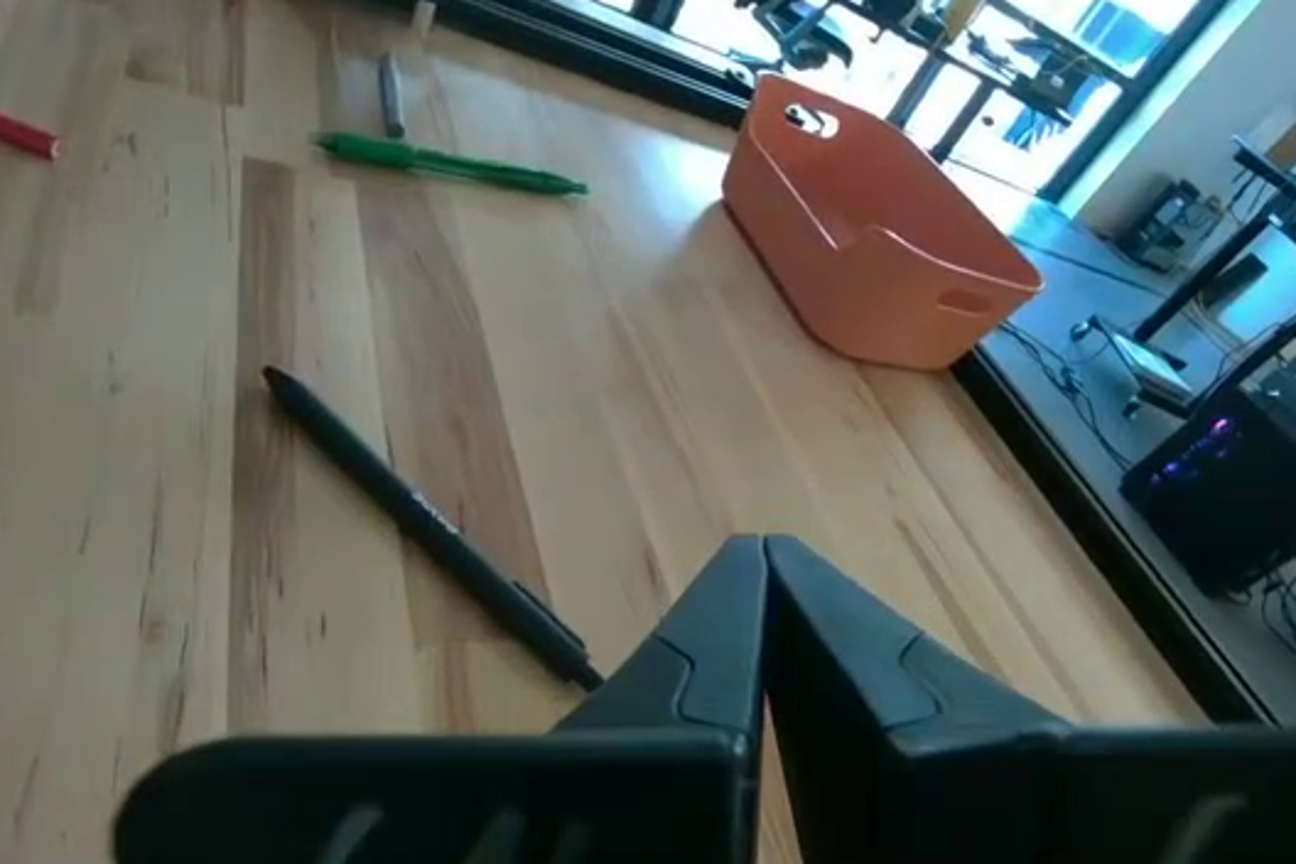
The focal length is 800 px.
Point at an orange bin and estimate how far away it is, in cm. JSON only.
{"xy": [902, 273], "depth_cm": 40.9}
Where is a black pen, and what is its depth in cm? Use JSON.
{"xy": [528, 622], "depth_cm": 22.8}
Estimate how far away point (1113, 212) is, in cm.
508.8
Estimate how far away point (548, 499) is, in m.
0.27
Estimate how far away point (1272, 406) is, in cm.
243.5
